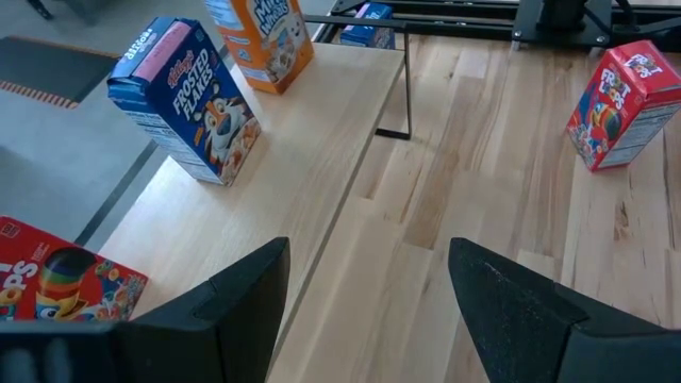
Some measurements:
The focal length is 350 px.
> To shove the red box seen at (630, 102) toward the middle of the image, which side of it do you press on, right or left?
right
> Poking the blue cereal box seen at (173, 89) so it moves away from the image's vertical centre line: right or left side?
right
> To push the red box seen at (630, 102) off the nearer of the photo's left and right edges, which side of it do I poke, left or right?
left
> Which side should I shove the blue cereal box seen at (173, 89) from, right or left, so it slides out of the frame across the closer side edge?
right
